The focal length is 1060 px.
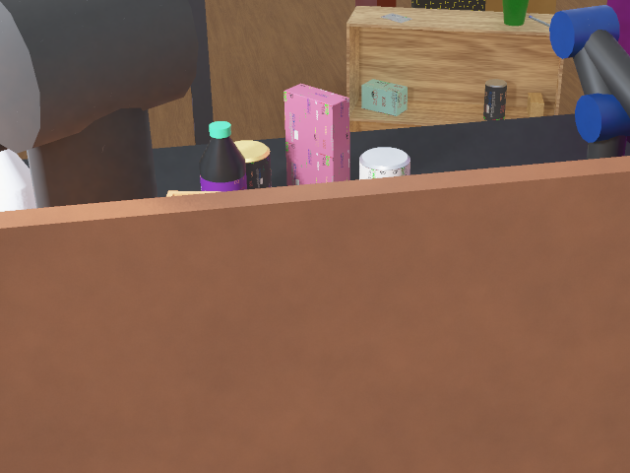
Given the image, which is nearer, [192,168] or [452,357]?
[452,357]

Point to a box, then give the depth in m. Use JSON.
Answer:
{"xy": [316, 136], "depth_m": 1.559}

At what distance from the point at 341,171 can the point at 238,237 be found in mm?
998

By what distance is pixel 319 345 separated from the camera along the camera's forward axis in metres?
0.632

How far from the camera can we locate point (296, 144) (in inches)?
62.73

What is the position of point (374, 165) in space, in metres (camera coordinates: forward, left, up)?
(1.509, -0.085, 0.101)

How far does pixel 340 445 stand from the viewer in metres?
0.672

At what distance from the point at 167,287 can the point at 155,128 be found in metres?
3.573

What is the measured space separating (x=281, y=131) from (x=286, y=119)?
247.8 centimetres

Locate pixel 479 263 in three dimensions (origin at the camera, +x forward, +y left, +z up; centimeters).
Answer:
(62.3, -9.7, -1.6)

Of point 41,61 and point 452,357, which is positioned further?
point 452,357

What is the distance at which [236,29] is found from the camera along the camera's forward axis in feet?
16.891

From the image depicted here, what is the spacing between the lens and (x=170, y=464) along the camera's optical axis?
65.8 centimetres

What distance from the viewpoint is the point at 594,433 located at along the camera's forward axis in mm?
702

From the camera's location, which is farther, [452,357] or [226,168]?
[226,168]

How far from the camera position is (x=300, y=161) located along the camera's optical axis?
1.602m

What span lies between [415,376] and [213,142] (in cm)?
86.7

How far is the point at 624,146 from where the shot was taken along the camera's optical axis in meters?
1.479
